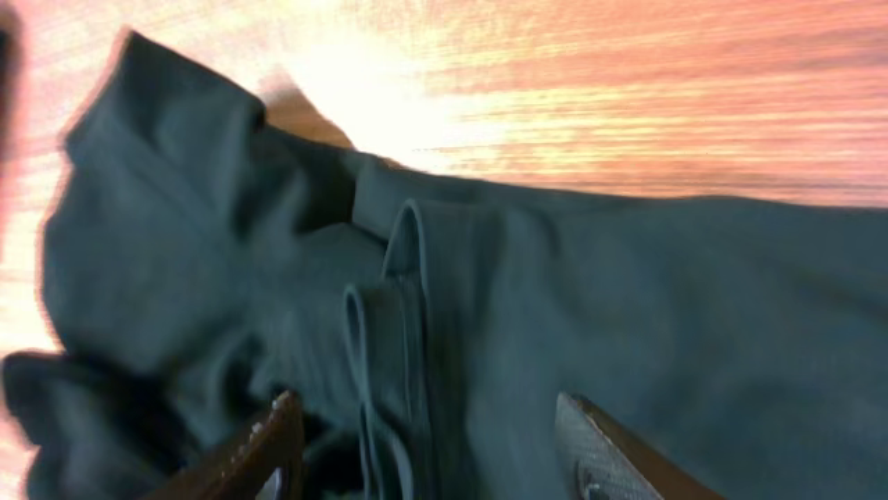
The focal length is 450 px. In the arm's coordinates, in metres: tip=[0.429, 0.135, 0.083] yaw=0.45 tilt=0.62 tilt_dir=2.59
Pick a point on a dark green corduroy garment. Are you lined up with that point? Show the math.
Dark green corduroy garment: pixel (267, 264)
Spot straight below the gripper: (498, 371)
Error right in the picture ≈ -0.093 m
Error up in the picture ≈ 0.034 m
Picture right, in the arm's axes = (cos(yaw), sin(yaw)) = (cos(0.45), sin(0.45)) = (0.900, 0.435)
Picture up, in the arm's axes = (-sin(yaw), cos(yaw)) = (-0.435, 0.900)
Move = error right * picture right + error up * picture up = -0.093 * (0.900, 0.435) + 0.034 * (-0.435, 0.900) = (-0.098, -0.010) m
Target = tip + move = (0.429, 0.135) + (-0.098, -0.010) = (0.331, 0.125) m
Distance to move = sqrt((-0.098)^2 + (-0.010)^2) = 0.099 m
Lined up (within 0.02 m)? 0.099 >= 0.02, so no
